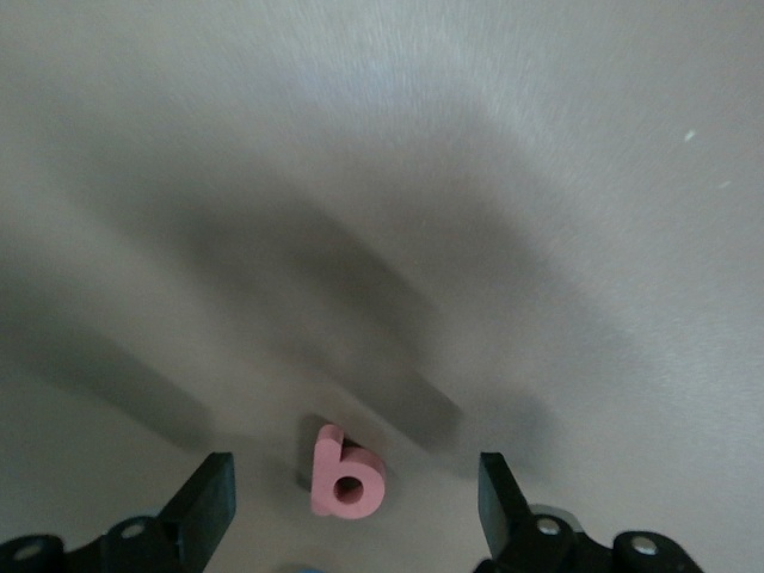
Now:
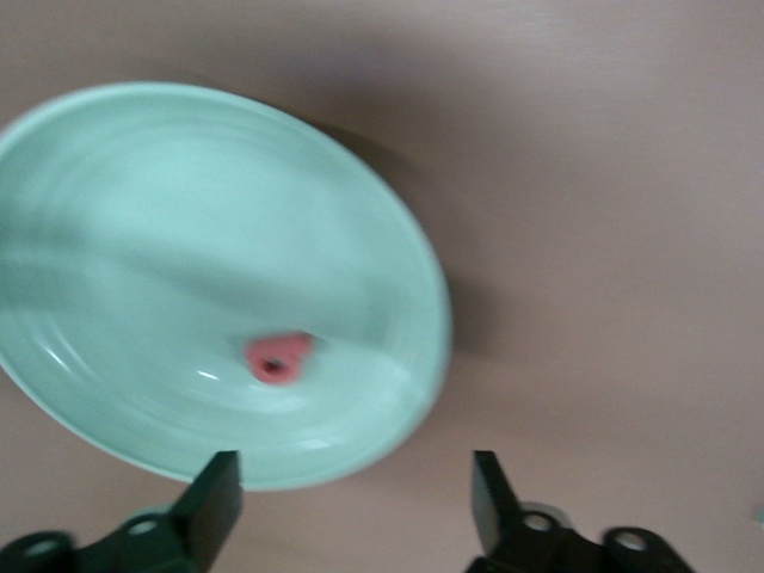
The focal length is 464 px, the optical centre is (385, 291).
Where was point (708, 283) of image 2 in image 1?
[111, 168]
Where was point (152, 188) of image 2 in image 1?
out of view
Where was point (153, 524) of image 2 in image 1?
on the gripper
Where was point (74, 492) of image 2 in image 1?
out of view
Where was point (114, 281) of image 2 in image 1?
out of view
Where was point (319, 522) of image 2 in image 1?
out of view
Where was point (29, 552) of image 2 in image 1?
on the gripper
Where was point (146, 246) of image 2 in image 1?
out of view
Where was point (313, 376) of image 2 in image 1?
out of view
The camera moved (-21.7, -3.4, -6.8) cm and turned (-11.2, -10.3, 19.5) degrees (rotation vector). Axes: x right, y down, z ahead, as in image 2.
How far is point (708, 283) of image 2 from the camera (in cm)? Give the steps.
Same point in image 1: (111, 168)
Lens distortion: small
With the camera's turn undone = (111, 168) rotated by (11.2, 10.3, -19.5) degrees = (164, 167)
Disparity in x = 164 − 708 = -544 px
Pixels from centre = 164 − 385 = -221 px
Depth = (focal length × move right − pixels from centre × move ahead) ÷ disparity = (464 × (-21.7) − (-221) × (-6.8)) ÷ (-544) = (-10068.8 − 1502.8) ÷ (-544) = -11571.6 ÷ (-544) = 21.3 cm
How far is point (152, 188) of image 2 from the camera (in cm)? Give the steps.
Same point in image 1: out of view, so can't triangulate
Estimated depth ≈ 18.7 cm
